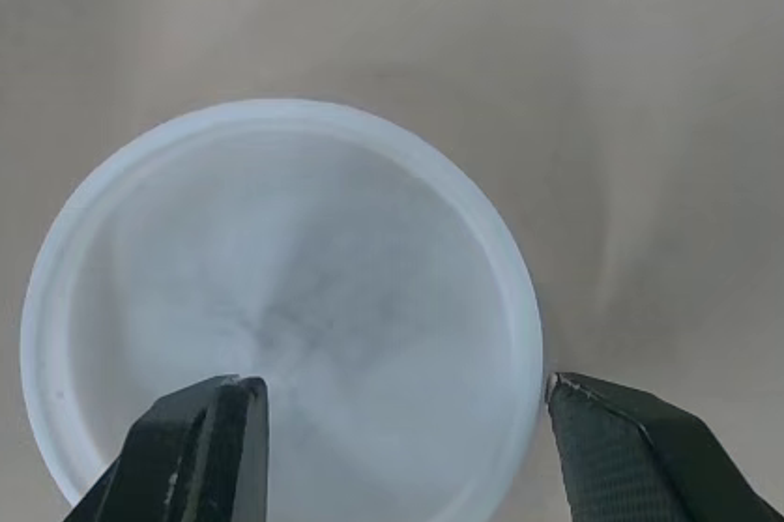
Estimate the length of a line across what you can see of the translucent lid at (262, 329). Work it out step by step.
Physical size ≈ 7.3 cm
Edge pixels: (60, 213), (513, 474)
Size in pixels = √((513 - 60)² + (474 - 213)²) = 523 px
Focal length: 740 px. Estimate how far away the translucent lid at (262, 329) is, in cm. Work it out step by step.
Depth = focal length · physical size / size in pixels = 740 · 7.3 / 523 = 10.3 cm
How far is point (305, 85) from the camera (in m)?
0.097
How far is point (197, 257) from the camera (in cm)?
10.4
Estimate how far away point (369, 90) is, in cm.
9.7
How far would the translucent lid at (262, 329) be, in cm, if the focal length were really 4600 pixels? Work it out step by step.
Depth = focal length · physical size / size in pixels = 4600 · 7.3 / 523 = 64.2 cm
